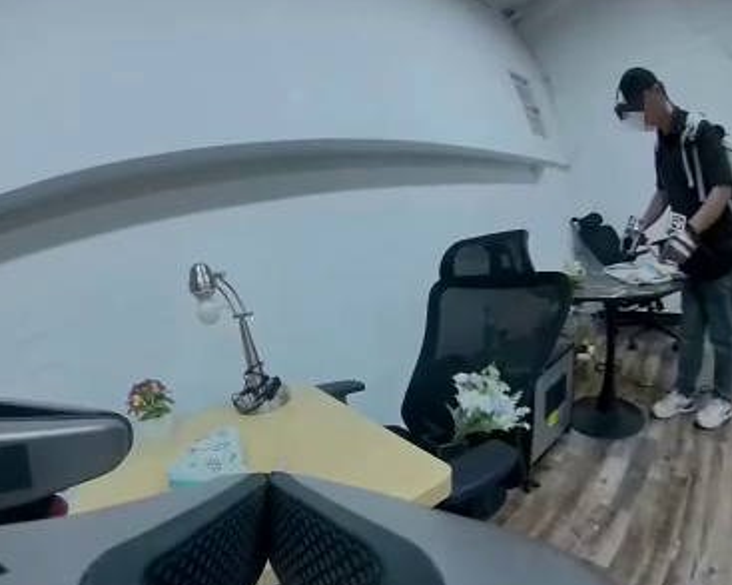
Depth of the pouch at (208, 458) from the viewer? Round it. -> Roughly 39 centimetres
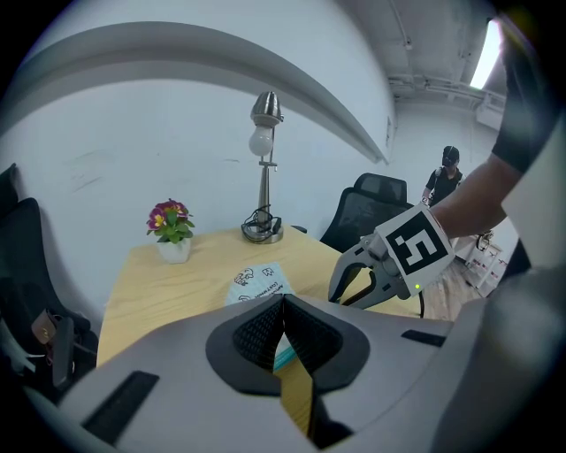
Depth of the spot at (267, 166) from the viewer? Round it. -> Roughly 40 centimetres
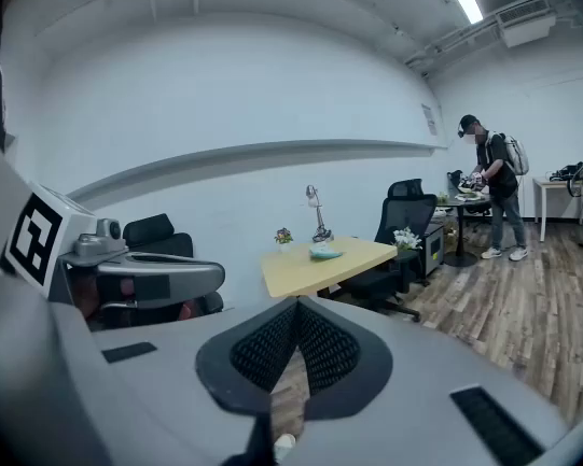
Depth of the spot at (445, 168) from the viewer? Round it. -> Roughly 224 centimetres
